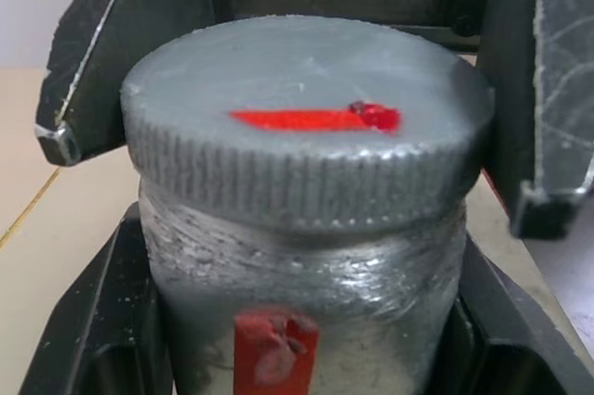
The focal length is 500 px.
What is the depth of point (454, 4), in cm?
10.2
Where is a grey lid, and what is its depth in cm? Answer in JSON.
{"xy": [412, 179], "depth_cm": 5.1}
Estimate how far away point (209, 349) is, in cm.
6.4
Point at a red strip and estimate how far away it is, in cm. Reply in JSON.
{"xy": [275, 339], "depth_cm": 5.8}
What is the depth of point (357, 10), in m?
0.112
